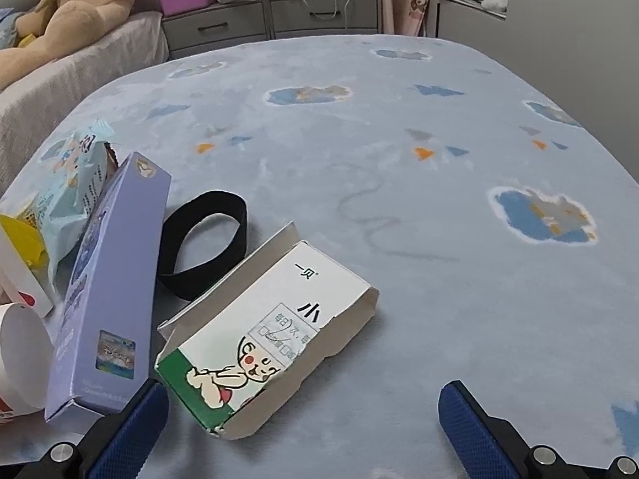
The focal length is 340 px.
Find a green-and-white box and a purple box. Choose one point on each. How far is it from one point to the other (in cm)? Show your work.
Green-and-white box: at (241, 350), depth ≈ 11.6 cm
Purple box: at (103, 343), depth ≈ 10.4 cm
Difference across the image ≈ 4.9 cm
Depth difference = 11.6 − 10.4 = 1.2 cm
Straight-line distance = √(difference across the image² + depth difference²) = √(4.9² + 1.2²) = 5.0 cm
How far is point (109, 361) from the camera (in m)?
0.102
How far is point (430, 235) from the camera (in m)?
0.175
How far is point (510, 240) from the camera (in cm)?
17.0
